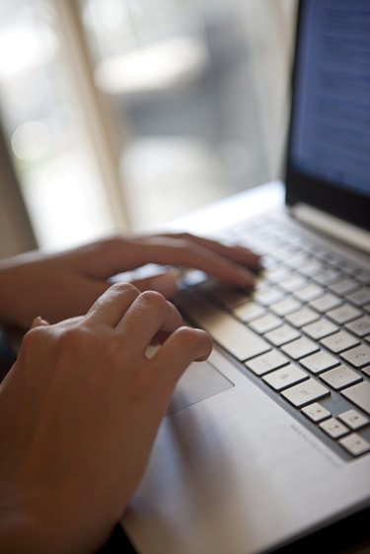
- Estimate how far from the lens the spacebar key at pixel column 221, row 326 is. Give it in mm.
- roughly 546 millimeters
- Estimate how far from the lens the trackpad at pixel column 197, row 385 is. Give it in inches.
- roughly 19.5 inches
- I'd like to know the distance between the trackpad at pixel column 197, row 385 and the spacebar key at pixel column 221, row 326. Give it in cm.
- roughly 6.1 centimeters
